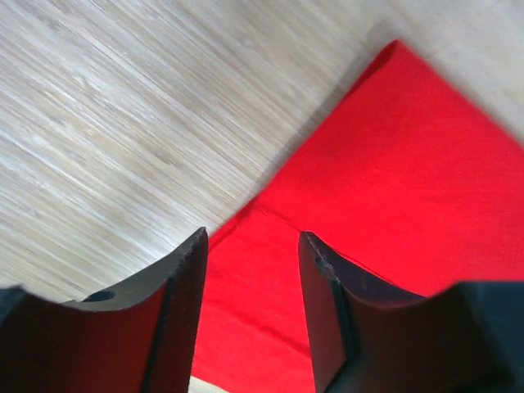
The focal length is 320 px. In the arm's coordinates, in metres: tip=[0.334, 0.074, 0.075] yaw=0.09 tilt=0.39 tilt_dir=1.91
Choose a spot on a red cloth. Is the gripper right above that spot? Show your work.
Red cloth: at (406, 180)
Where the gripper would land: (266, 177)
Error right in the image ≈ 0.086 m
Error up in the image ≈ 0.003 m
Image right, in the arm's axes = (cos(yaw), sin(yaw)) = (cos(0.09), sin(0.09)) = (0.996, 0.090)
Image up, in the arm's axes = (-sin(yaw), cos(yaw)) = (-0.090, 0.996)
Move = error right × image right + error up × image up = 0.086 × (0.996, 0.090) + 0.003 × (-0.090, 0.996) = (0.085, 0.011) m
Goal = tip + move = (0.334, 0.074) + (0.085, 0.011) = (0.419, 0.085) m
Distance to move = √(0.085² + 0.011²) = 0.086 m
Lined up (within 0.02 m)? 0.086 ≥ 0.02, so no
